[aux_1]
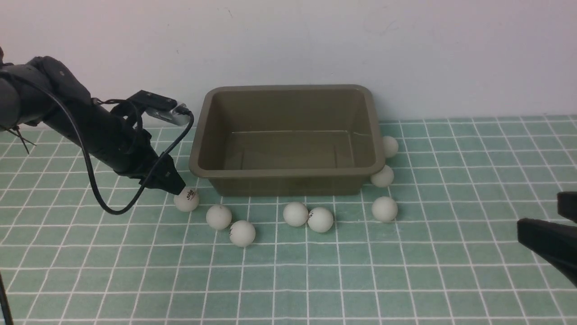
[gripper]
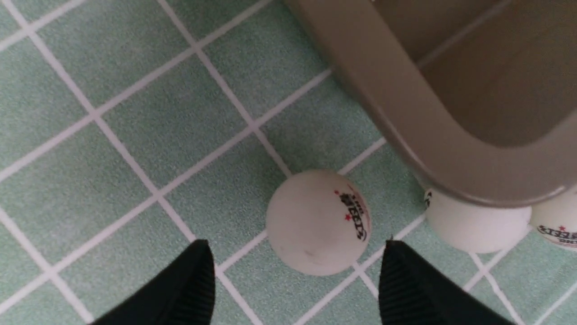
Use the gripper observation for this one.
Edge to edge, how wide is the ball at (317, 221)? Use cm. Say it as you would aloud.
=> four centimetres
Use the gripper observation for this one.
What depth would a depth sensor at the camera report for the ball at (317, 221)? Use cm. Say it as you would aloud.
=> fourteen centimetres
